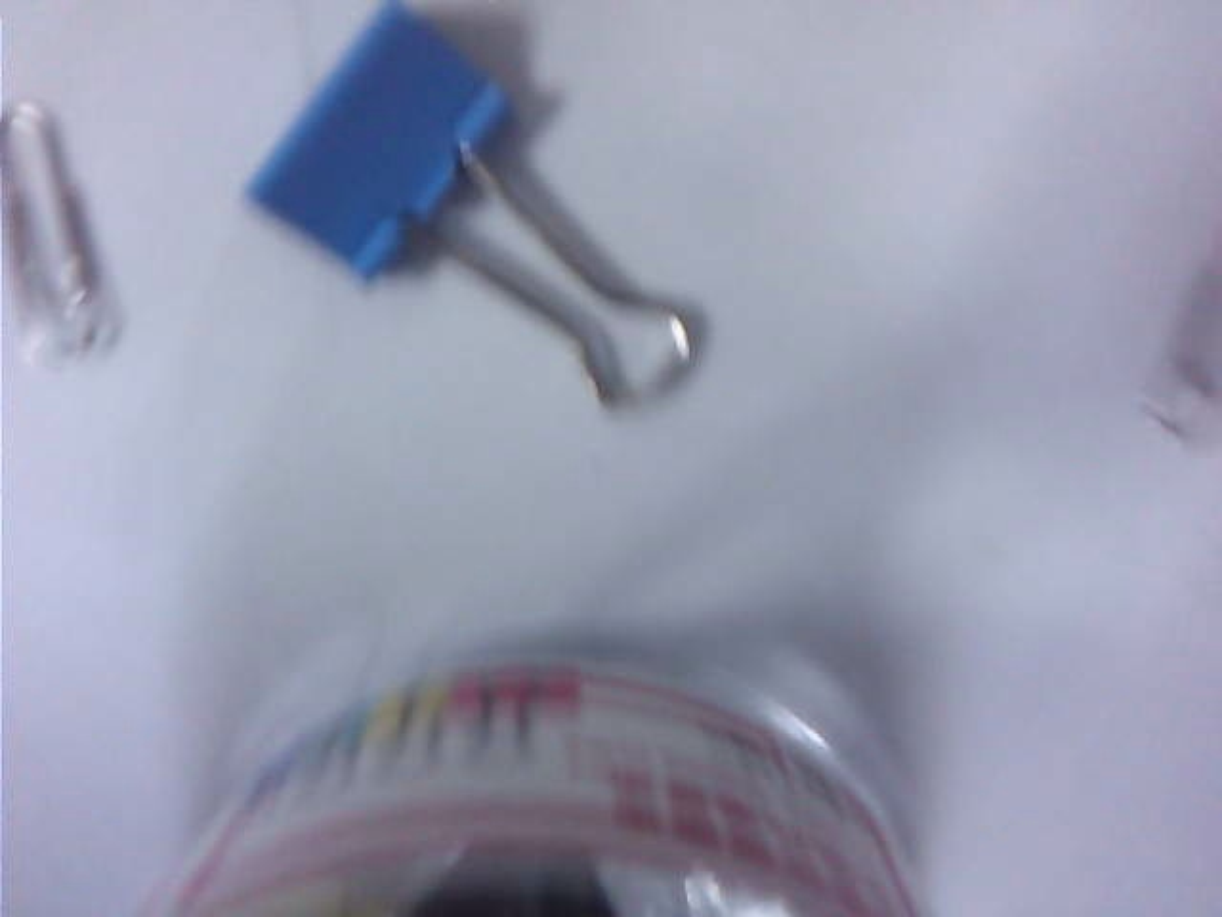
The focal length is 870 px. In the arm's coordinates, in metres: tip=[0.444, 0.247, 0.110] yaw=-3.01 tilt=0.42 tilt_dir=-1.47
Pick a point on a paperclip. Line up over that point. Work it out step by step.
Paperclip: pixel (54, 241)
Going straight down, the gripper lands at: (552, 728)
Gap right in the picture ≈ -0.057 m
Gap up in the picture ≈ 0.060 m
Picture right, in the arm's axes = (cos(yaw), sin(yaw)) = (cos(-3.01), sin(-3.01)) = (-0.991, -0.131)
Picture up, in the arm's axes = (-sin(yaw), cos(yaw)) = (0.131, -0.991)
Move = gap right × picture right + gap up × picture up = -0.057 × (-0.991, -0.131) + 0.060 × (0.131, -0.991) = (0.064, -0.052) m
Goal = tip + move = (0.444, 0.247) + (0.064, -0.052) = (0.508, 0.195) m
Distance to move = √(0.064² + (-0.052)²) = 0.082 m
Lined up before moving (within 0.02 m)? 0.082 ≥ 0.02, so no
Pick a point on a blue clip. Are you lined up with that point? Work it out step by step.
Blue clip: pixel (384, 138)
Going straight down, the gripper lands at: (552, 728)
Gap right in the picture ≈ -0.017 m
Gap up in the picture ≈ 0.070 m
Picture right, in the arm's axes = (cos(yaw), sin(yaw)) = (cos(-3.01), sin(-3.01)) = (-0.991, -0.131)
Picture up, in the arm's axes = (-sin(yaw), cos(yaw)) = (0.131, -0.991)
Move = gap right × picture right + gap up × picture up = -0.017 × (-0.991, -0.131) + 0.070 × (0.131, -0.991) = (0.026, -0.067) m
Goal = tip + move = (0.444, 0.247) + (0.026, -0.067) = (0.470, 0.180) m
Distance to move = √(0.026² + (-0.067)²) = 0.072 m
Lined up (within 0.02 m)? 0.072 ≥ 0.02, so no
